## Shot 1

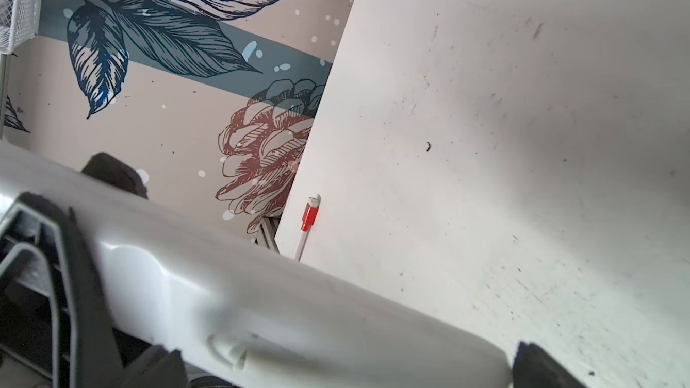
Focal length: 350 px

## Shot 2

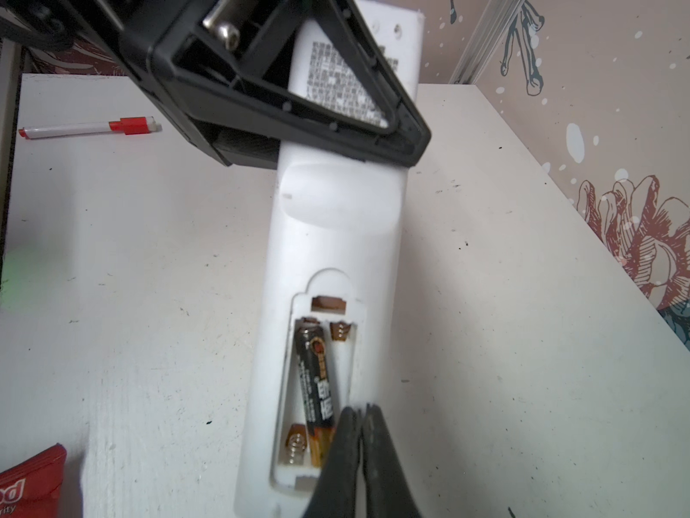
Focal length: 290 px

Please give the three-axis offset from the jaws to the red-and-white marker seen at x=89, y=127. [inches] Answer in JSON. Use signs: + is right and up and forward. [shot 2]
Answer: {"right_in": -11.2, "up_in": 2.4, "forward_in": 10.6}
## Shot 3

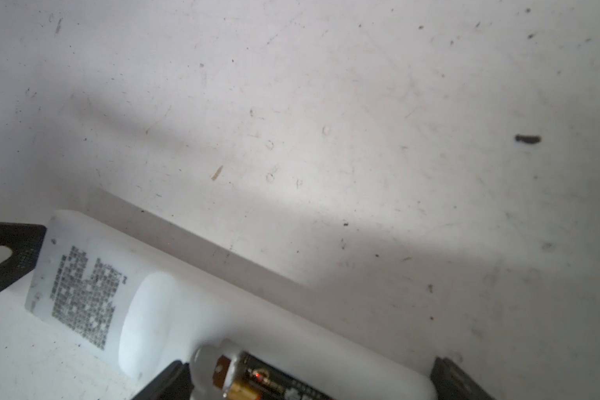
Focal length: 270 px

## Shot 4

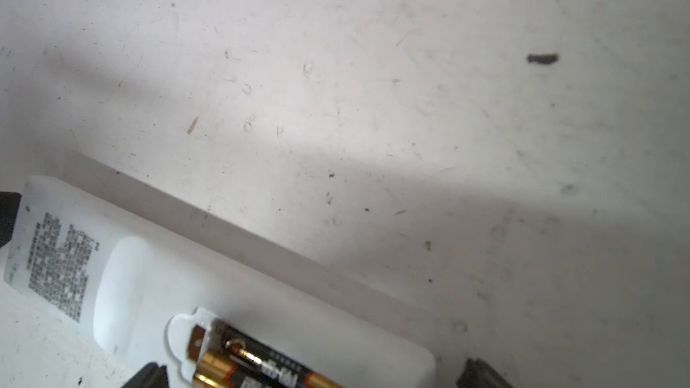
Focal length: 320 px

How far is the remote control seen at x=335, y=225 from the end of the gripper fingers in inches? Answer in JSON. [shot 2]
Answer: {"estimate_in": 2.4}
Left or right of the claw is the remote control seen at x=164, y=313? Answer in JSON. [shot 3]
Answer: {"estimate": "left"}
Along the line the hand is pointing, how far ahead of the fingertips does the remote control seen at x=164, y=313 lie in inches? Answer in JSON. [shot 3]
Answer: {"estimate_in": 0.8}
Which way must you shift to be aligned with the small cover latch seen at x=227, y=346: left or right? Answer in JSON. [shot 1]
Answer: {"estimate": "left"}
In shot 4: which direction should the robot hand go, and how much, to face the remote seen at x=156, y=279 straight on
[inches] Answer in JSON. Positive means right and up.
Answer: {"right_in": -2.2, "up_in": 0.3}
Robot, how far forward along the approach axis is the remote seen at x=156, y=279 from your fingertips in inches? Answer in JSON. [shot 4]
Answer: {"estimate_in": 1.2}
